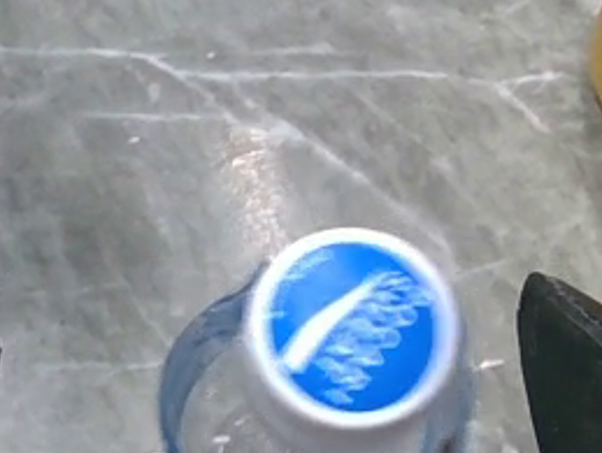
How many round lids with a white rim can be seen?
One
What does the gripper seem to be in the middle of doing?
Possibly reaching for a container
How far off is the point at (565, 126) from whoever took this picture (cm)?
~37.8 centimetres
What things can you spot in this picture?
A clear container with a blue and white lid, a grey veined surface, a dark pointed shape at the right, and a bit of something yellowish at the upper right edge.
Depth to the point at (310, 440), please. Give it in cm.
~12.7 centimetres
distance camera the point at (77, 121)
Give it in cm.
~37.2 centimetres
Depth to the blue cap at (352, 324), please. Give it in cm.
~12.6 centimetres
